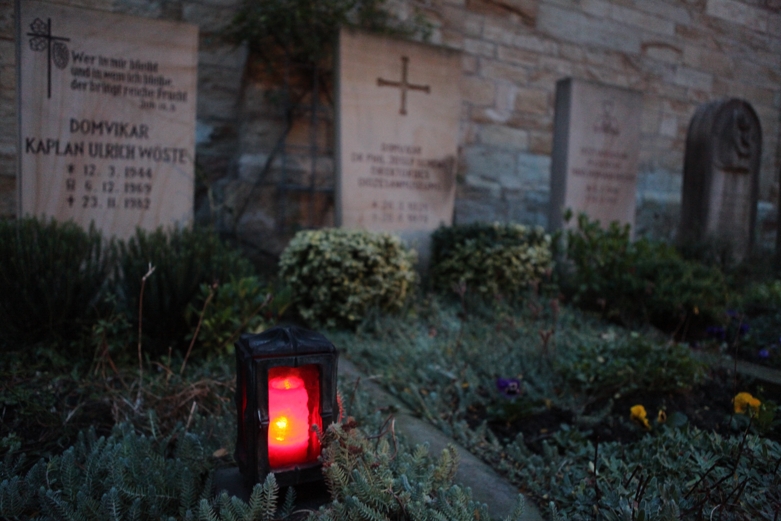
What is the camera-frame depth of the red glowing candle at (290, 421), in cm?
127.2
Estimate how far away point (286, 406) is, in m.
1.26
